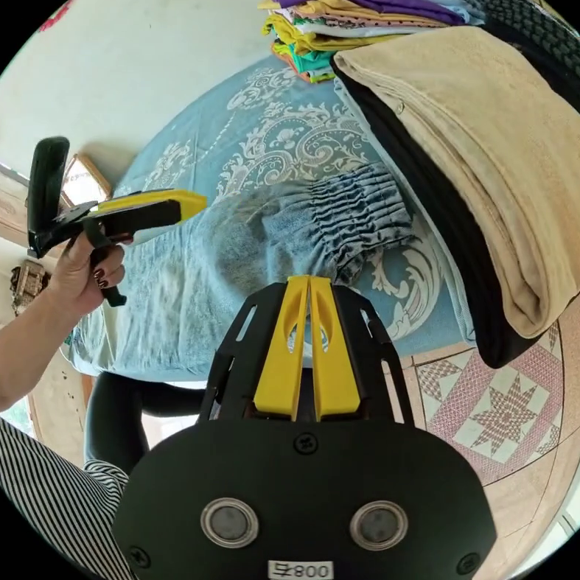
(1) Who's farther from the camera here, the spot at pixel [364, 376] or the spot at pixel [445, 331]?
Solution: the spot at pixel [445, 331]
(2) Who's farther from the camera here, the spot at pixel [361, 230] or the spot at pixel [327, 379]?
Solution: the spot at pixel [361, 230]
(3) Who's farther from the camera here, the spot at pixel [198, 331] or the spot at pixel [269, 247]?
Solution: the spot at pixel [198, 331]
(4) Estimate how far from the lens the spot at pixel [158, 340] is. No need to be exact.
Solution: 33 centimeters
